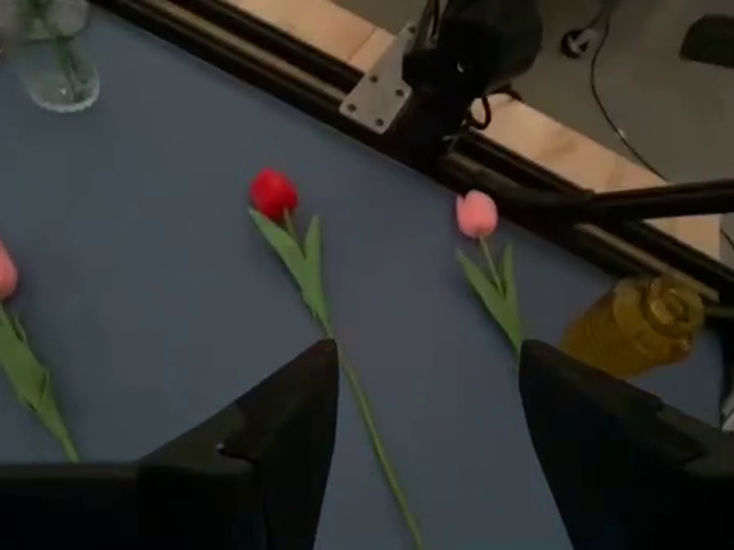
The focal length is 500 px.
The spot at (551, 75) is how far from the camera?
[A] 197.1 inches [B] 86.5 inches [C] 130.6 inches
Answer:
[B] 86.5 inches
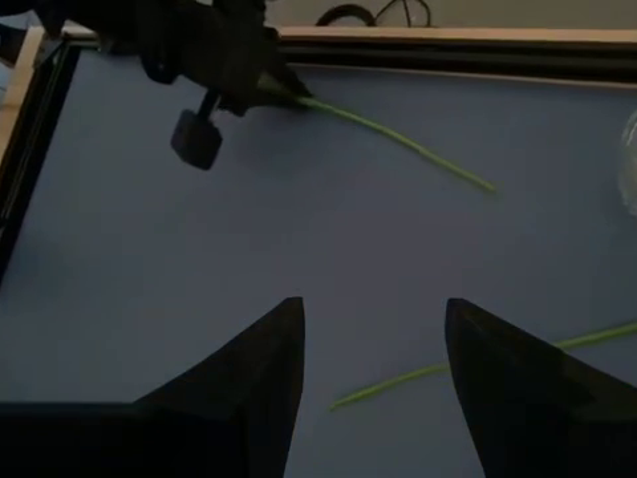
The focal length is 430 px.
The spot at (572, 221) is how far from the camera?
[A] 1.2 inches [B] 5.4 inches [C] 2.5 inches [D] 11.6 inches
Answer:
[D] 11.6 inches
